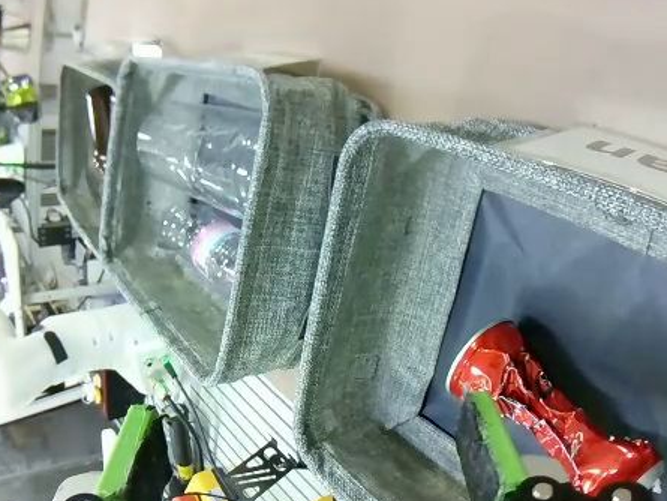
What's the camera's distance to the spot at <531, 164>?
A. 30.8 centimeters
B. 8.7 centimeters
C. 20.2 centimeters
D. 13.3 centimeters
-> C
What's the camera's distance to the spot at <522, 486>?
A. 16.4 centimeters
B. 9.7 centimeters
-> B
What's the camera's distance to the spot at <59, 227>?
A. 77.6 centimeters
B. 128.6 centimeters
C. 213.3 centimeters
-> C
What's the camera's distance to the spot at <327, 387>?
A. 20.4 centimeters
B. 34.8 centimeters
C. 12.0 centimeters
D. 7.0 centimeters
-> B
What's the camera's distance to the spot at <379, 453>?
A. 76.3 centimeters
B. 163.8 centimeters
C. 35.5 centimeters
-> C
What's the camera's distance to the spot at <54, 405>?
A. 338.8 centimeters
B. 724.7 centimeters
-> A
